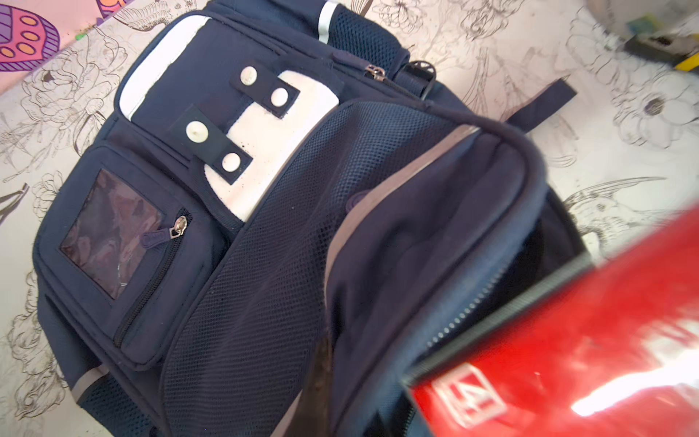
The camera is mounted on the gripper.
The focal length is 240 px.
From the camera's point of view, is the surface at (x=46, y=238) or the surface at (x=364, y=357) farther away?
=> the surface at (x=46, y=238)
Which is farther from the spot the photo was taken from, the surface at (x=102, y=22) or the surface at (x=185, y=355)?
=> the surface at (x=102, y=22)
depth from camera for the surface at (x=189, y=382)
=> 16.0 cm
What's the camera's distance to the surface at (x=160, y=367)?
=> 17.5 cm
Please verify whether the lens is less than 18 cm from the surface at (x=583, y=14). Return a boolean.
=> false
